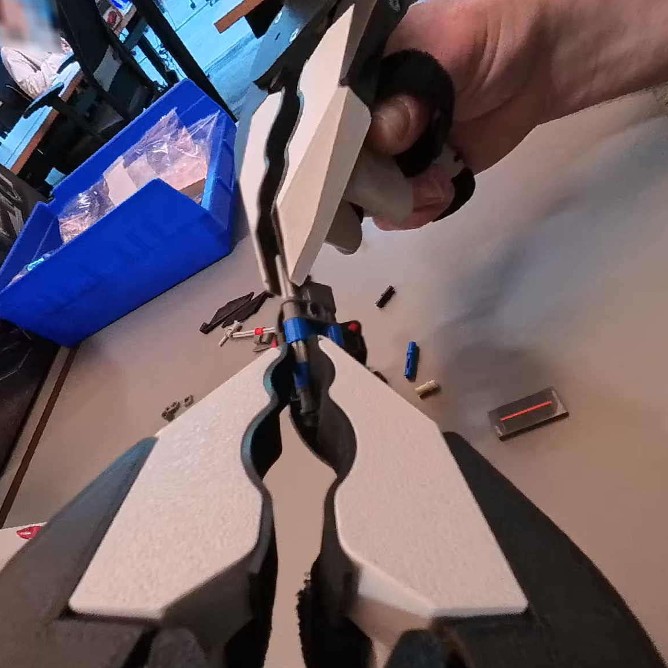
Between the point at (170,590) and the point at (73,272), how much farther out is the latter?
0.408 metres.

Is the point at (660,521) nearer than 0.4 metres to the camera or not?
Yes.

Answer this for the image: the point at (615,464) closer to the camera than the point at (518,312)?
Yes.

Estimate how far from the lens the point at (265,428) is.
0.096 metres.

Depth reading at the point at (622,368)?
0.222 metres.

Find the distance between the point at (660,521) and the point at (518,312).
0.124 metres.

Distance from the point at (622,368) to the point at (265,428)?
0.193 metres.

